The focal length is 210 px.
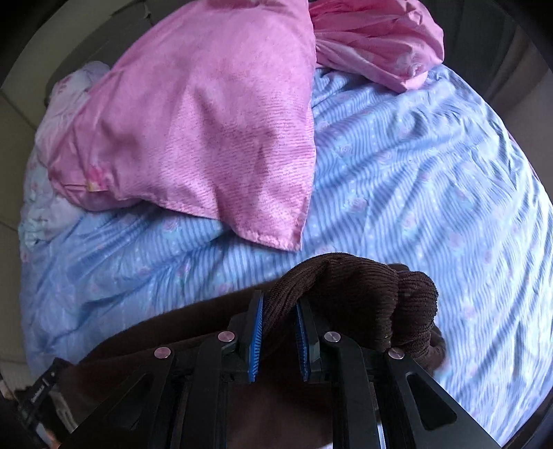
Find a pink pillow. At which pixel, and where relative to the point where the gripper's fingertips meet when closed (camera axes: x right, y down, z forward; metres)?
(207, 121), offset (-0.065, -0.139, 0.032)

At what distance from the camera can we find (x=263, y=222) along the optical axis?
19.1cm

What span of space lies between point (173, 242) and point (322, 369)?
0.193 m

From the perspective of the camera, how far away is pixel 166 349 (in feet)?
0.205

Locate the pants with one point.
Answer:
(363, 297)

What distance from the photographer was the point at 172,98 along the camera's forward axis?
14.8cm

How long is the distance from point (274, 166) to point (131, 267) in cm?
19.4

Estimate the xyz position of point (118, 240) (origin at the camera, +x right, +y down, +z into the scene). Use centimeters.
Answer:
(-21.5, 0.4, 22.5)

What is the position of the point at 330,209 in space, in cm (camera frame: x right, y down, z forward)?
(5.1, -2.8, 21.0)

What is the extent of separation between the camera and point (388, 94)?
25.7 centimetres

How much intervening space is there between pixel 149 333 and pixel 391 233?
270mm

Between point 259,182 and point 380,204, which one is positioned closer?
point 259,182

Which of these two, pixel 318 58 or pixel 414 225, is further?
pixel 318 58

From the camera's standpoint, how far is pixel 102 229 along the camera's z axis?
232 millimetres

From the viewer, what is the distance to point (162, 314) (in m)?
0.181

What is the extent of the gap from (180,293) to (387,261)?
0.216 meters

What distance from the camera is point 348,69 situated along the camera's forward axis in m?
0.258

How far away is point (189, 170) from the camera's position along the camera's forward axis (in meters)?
0.178

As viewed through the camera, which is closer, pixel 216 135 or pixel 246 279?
pixel 216 135
